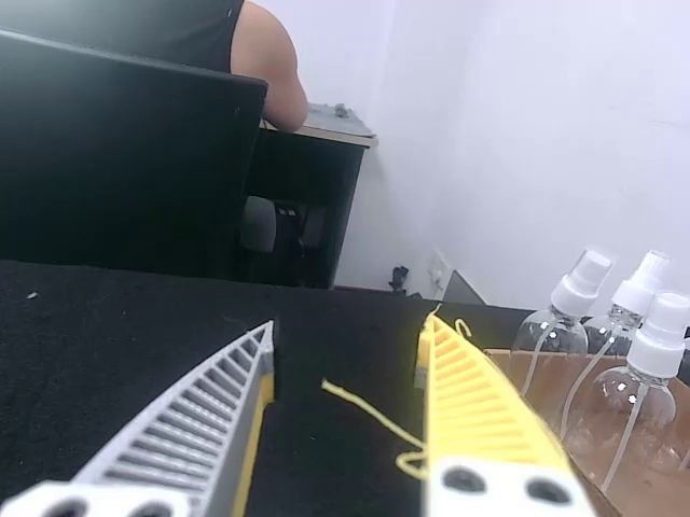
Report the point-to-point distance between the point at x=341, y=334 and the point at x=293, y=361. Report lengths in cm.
~6.4 cm

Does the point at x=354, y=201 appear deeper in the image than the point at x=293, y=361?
Yes

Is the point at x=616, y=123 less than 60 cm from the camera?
No

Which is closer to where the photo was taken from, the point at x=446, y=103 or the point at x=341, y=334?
The point at x=341, y=334

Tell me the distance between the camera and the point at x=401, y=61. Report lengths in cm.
~153.9 cm

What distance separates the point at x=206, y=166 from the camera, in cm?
~70.8 cm

